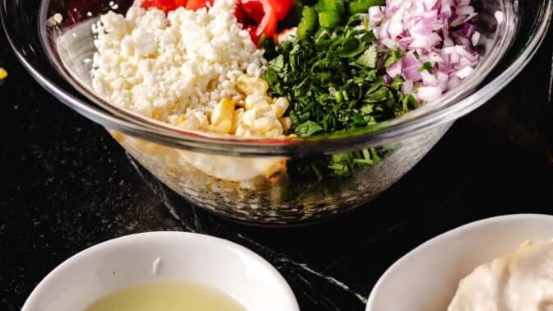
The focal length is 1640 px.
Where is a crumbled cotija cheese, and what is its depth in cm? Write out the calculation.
Pixel: (174, 62)
Endpoints: (93, 65), (263, 58)
Size in pixels = √((263 - 93)² + (65 - 58)²) = 170 px
Actual size ≈ 6.5 cm
Depth = focal length · actual size / size in pixels = 1640 · 6.5 / 170 = 62.7 cm
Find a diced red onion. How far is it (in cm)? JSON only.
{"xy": [432, 32], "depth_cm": 64.1}
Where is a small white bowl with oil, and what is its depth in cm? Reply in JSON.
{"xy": [150, 276], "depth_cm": 59.6}
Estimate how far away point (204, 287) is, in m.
0.595
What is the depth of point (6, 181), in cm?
67.8
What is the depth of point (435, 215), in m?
0.651
